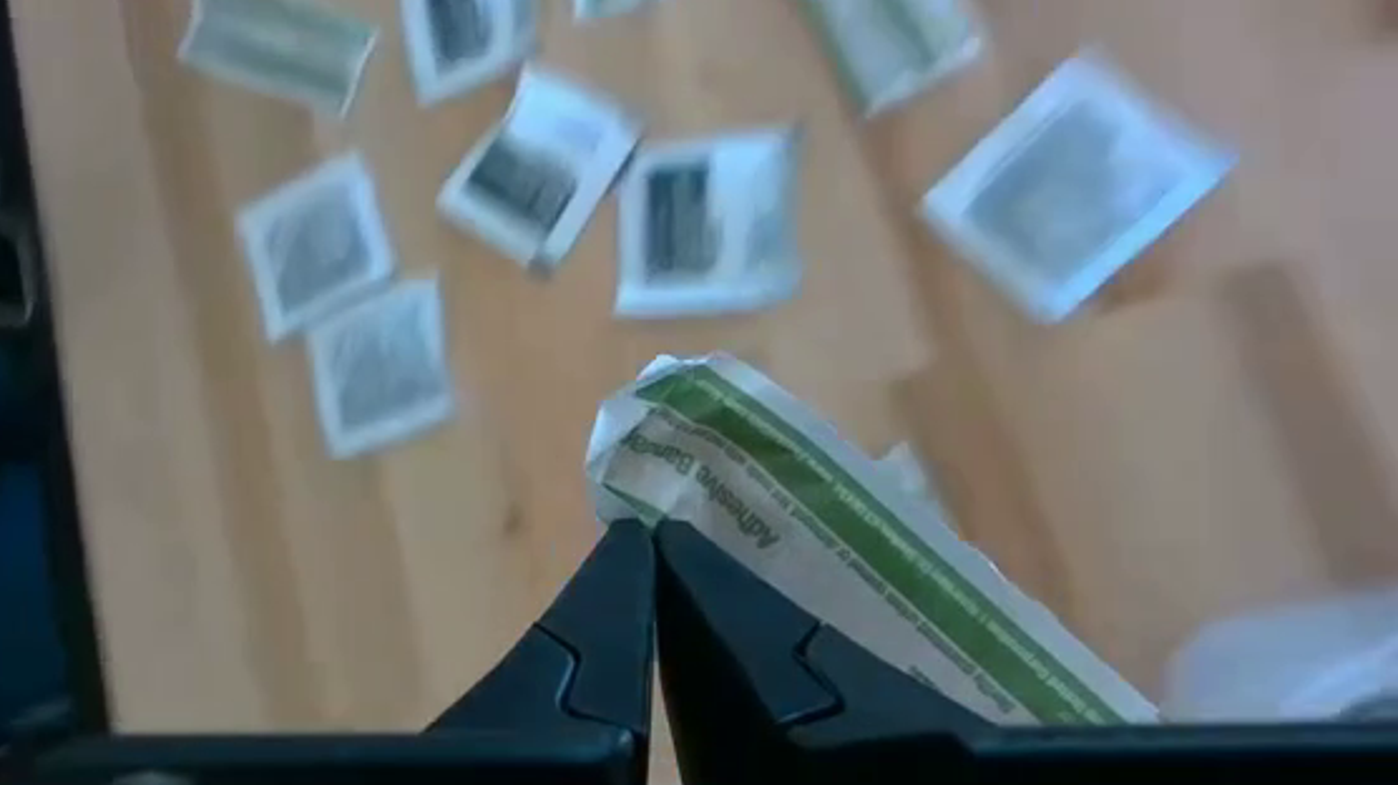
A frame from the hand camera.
> Across, is the white packet at [710, 262] bigger than 2.3 centimeters? Format: JSON
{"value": true}
> The white packet at [710, 262] is how far from the camera? (Unit: centimeters) Format: JSON
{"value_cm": 24.9}
> Straight-line distance, the green strip at [692, 391] to the white packet at [710, 262]? (Unit: centimeters) Format: JSON
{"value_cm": 14.8}
